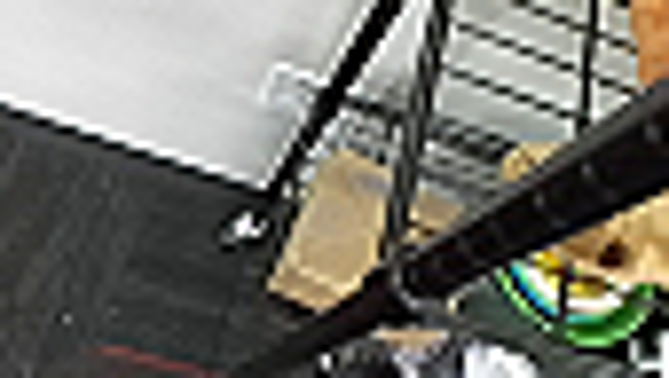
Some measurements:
Pixel (405, 51) is it farther from camera than pixel (51, 177)?
(1) Yes (2) No
2
Now find how far pixel (405, 51) is from pixel (66, 318).
(1) 0.44m (2) 0.82m
2
Need depth of pixel (342, 27) from the camera.
(1) 1.03m (2) 0.65m
2
Is pixel (11, 122) further away from the camera than pixel (491, 59)?
(1) Yes (2) No
1
In this image, is pixel (66, 318) over 2m away from the camera?
(1) No (2) Yes
1
Report the point-to-point distance between pixel (491, 59) and pixel (129, 263).
(1) 0.20m (2) 0.85m (3) 1.76m (4) 0.41m
2
What distance separates pixel (129, 263) from the camera?
(1) 1.83m (2) 1.27m
2
Distance of pixel (342, 27) relative to pixel (11, 122)?
(1) 0.45m (2) 0.85m
2
